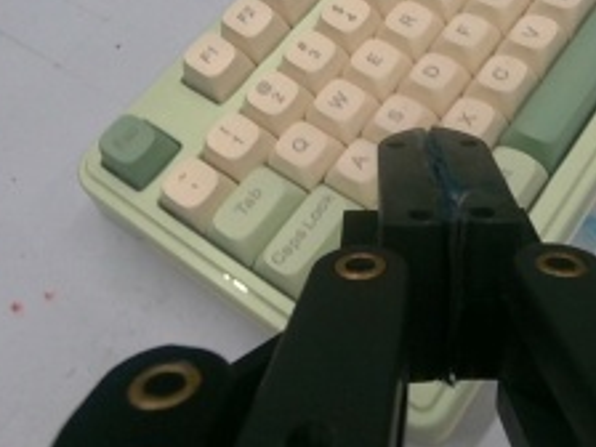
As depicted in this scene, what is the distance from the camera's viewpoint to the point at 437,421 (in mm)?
141

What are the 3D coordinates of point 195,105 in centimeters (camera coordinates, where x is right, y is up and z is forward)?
(-3.3, 3.9, 19.9)

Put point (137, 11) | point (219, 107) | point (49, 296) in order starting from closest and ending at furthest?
point (219, 107)
point (49, 296)
point (137, 11)

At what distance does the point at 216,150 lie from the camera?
179 mm

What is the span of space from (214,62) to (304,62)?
3.0 cm

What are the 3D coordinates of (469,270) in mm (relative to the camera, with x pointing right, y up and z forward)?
(25, -7, 82)

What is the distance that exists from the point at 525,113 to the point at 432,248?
9.7cm

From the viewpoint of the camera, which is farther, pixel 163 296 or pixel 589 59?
pixel 163 296

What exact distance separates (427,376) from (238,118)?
116 millimetres

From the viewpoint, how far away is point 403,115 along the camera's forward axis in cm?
17.0

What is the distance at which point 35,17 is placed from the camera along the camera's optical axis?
29.5cm

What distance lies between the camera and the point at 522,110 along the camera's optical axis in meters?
0.162

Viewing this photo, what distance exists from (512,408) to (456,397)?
0.066 m

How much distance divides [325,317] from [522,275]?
1.05 inches

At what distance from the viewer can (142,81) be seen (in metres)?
0.255

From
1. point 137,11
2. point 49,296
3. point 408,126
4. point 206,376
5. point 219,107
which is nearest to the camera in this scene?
point 206,376

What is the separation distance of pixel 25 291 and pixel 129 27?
124 millimetres

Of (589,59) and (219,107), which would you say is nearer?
(589,59)

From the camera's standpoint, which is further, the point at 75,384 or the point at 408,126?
the point at 75,384

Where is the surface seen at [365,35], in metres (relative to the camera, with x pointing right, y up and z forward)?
(0.023, 0.062, 0.190)

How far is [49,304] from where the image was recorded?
0.710 feet

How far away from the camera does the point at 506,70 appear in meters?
0.167

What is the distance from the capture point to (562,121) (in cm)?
15.5
